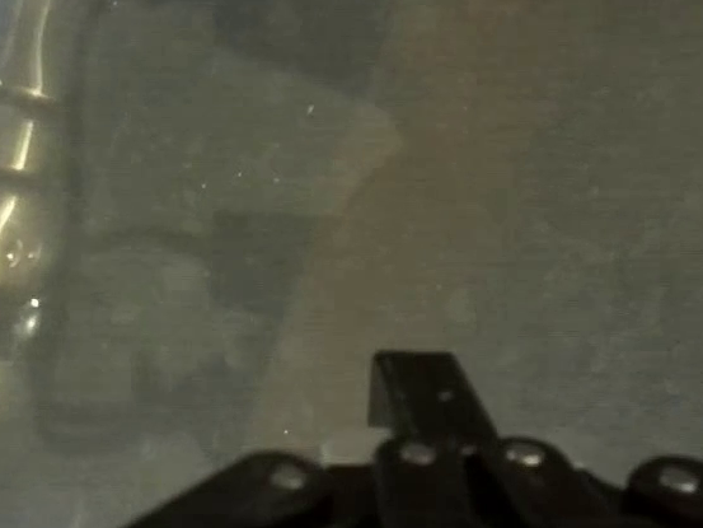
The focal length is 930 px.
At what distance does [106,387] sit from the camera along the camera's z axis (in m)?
0.294

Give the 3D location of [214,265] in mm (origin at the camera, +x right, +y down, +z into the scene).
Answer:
(-42, 0, 283)

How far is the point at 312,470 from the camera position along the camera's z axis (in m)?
0.121

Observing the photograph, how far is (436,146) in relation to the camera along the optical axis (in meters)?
0.263

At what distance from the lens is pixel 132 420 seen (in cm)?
29.1

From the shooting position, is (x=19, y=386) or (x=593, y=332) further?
(x=19, y=386)

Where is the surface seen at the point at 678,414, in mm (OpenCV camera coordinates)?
(81, 38, 240)

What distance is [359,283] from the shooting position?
0.879 ft

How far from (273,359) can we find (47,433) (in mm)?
87

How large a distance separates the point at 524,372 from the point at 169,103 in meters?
0.135

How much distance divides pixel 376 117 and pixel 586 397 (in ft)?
0.313

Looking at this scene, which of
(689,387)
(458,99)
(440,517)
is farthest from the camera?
(458,99)

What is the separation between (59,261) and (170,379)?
0.057 metres

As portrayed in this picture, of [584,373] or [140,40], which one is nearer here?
[584,373]

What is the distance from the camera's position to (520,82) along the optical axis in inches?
10.09

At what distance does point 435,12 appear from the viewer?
265 millimetres

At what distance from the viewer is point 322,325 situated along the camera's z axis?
0.271m

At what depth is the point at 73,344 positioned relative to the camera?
0.980 ft

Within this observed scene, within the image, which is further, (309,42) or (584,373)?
(309,42)

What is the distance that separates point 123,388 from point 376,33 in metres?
0.133

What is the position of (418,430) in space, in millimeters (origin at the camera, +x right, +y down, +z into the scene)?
(10, 25, 137)

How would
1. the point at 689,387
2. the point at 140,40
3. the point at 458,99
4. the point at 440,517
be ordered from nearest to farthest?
the point at 440,517, the point at 689,387, the point at 458,99, the point at 140,40

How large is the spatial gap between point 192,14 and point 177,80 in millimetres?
21
